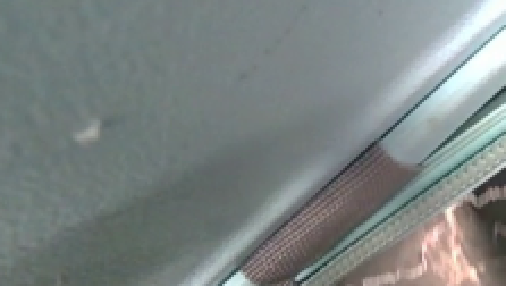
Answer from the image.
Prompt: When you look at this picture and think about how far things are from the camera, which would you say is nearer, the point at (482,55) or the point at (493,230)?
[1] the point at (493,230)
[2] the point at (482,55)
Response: [2] the point at (482,55)

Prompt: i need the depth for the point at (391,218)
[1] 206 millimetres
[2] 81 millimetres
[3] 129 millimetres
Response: [3] 129 millimetres

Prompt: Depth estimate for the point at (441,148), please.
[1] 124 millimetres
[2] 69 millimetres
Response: [1] 124 millimetres

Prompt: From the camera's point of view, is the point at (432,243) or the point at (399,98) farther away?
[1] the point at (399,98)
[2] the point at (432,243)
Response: [2] the point at (432,243)

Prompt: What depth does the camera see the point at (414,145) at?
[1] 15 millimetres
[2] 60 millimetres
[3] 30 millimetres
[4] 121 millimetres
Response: [4] 121 millimetres

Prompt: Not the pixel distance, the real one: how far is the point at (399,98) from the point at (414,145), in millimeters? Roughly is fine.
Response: 10 millimetres

